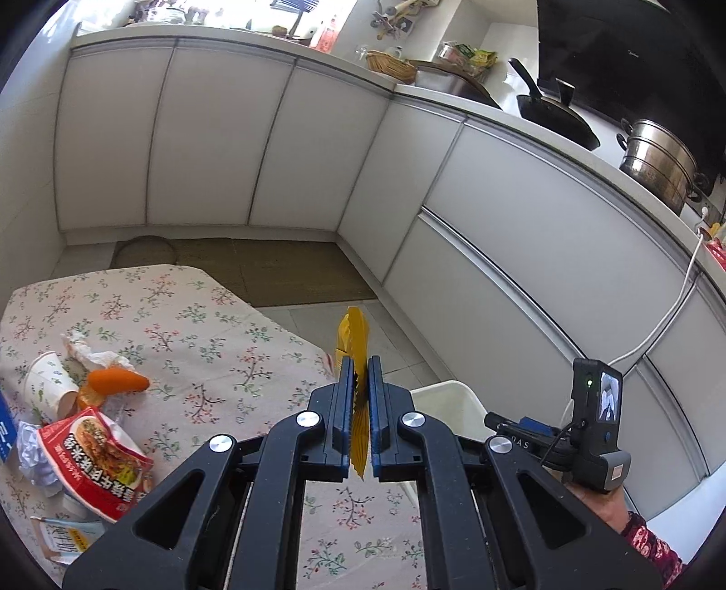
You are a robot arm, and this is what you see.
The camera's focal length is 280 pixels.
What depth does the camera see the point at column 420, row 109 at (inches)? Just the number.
30.6
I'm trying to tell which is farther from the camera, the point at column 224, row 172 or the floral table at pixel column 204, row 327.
point at column 224, row 172
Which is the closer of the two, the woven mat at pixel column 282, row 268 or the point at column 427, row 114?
point at column 427, row 114
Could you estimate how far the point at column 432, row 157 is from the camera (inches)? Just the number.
30.2
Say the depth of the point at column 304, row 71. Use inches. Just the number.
26.6
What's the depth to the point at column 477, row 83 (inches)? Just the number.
25.8
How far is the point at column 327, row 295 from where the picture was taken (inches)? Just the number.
38.8
